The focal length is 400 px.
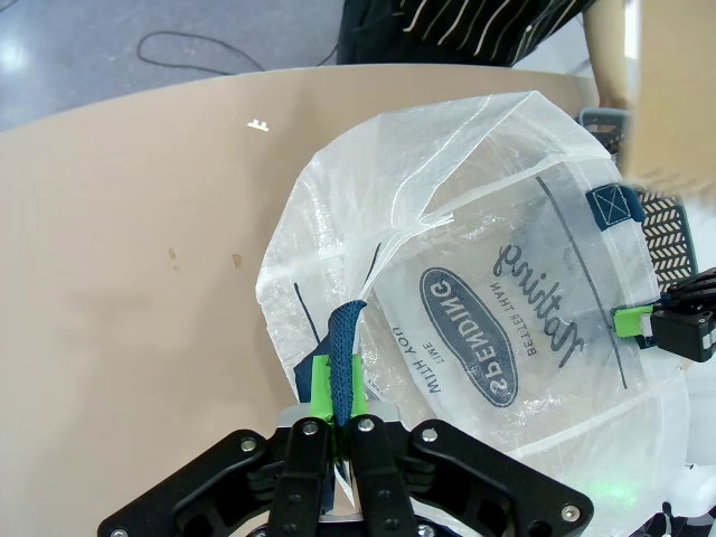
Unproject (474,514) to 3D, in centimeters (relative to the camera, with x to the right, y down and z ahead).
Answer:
(2.9, 6.0, 9.4)

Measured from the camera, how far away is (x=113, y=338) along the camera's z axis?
0.308 meters

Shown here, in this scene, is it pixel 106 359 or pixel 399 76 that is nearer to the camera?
pixel 106 359

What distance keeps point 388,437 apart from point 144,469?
0.311 meters

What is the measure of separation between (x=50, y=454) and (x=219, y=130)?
35.4cm

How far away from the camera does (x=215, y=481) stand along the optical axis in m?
0.088

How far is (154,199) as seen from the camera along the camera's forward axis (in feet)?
1.090

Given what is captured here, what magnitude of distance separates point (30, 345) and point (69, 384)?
54mm

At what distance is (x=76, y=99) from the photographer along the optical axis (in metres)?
1.062

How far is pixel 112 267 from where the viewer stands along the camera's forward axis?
1.028ft

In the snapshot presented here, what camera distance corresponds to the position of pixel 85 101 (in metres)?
1.075

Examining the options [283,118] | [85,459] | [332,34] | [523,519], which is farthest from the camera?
[332,34]

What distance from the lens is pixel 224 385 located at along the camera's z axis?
1.112 ft

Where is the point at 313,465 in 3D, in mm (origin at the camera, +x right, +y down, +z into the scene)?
(-13, 43, 92)

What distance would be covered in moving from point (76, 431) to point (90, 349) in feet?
0.256

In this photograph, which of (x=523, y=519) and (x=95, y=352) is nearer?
(x=523, y=519)

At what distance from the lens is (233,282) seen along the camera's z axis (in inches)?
13.84
